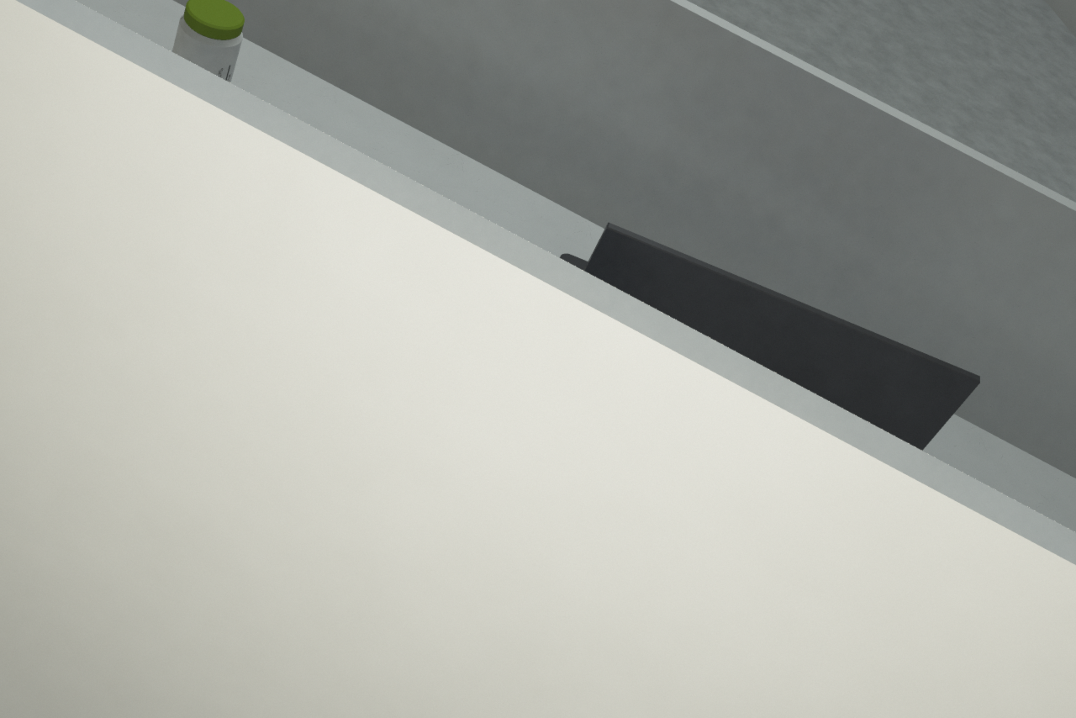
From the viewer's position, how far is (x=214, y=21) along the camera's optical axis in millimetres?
1405

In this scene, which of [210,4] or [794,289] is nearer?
[210,4]

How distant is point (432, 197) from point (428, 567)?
0.184 meters

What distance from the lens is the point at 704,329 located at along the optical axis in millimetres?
1288

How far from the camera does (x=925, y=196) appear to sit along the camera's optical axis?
5.327 feet

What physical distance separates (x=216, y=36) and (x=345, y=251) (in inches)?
34.42

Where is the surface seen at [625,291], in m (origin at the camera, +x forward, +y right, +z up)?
(1.276, 0.075, 0.058)

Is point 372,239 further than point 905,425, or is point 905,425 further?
point 905,425

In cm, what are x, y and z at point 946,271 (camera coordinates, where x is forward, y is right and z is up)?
(166.2, 45.7, 9.8)

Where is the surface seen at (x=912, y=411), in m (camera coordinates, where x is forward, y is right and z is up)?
(1.304, 0.329, -0.046)

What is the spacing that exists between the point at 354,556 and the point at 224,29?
0.842 m

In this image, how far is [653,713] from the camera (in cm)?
68.5

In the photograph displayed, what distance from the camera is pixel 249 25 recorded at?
5.871 ft

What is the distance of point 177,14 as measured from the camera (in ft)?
5.433

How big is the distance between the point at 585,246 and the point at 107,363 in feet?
3.175

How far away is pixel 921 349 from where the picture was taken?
1723 millimetres

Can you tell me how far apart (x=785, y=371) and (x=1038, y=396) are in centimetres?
54.1

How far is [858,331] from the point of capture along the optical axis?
1255 millimetres

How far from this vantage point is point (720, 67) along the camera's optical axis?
5.324 ft

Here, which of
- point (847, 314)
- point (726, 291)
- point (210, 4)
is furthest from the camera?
point (847, 314)

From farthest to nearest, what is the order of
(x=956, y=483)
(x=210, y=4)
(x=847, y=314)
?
(x=847, y=314) → (x=210, y=4) → (x=956, y=483)

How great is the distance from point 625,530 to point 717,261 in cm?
114.7
